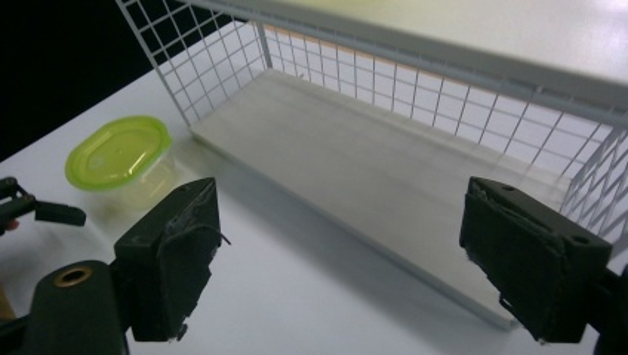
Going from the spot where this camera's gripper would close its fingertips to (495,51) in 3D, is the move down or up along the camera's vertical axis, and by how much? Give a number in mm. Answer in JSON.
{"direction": "up", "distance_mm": 52}

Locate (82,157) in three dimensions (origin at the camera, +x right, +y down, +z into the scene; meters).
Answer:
(-0.239, -0.020, 0.331)

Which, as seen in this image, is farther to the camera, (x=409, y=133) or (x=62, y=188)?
(x=62, y=188)

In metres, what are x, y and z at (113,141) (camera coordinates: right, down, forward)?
(-0.215, -0.039, 0.344)

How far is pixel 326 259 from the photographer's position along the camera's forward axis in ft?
0.948

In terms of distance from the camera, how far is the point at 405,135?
13.80 inches

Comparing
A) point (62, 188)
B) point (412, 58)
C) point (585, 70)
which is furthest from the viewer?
point (62, 188)

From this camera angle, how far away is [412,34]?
129 mm

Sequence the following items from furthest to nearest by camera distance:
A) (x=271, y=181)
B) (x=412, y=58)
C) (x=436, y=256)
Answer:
(x=271, y=181) > (x=436, y=256) > (x=412, y=58)

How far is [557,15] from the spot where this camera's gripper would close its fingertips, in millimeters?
110

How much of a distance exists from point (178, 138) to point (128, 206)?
109mm

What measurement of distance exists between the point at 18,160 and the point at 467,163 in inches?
22.20

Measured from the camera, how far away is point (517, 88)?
0.119 meters

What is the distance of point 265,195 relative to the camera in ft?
1.127

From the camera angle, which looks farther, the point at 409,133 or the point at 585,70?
the point at 409,133

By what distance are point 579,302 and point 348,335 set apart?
0.692 feet

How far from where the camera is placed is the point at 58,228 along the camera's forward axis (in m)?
0.352

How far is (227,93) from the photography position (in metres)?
0.462

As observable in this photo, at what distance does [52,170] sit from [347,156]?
1.250 feet

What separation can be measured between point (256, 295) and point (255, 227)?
68mm

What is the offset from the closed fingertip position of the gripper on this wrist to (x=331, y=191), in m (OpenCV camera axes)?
(0.008, 0.008, 0.204)

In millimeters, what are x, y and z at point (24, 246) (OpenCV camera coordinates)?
(-310, 74, 343)

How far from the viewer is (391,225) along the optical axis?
0.931 feet

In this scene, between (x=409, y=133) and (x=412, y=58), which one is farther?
(x=409, y=133)

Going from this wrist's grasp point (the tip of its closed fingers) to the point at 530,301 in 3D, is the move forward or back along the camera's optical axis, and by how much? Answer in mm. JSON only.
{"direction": "back", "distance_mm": 43}

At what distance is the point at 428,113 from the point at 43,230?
1.503ft

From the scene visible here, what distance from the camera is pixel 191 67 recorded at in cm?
52.5
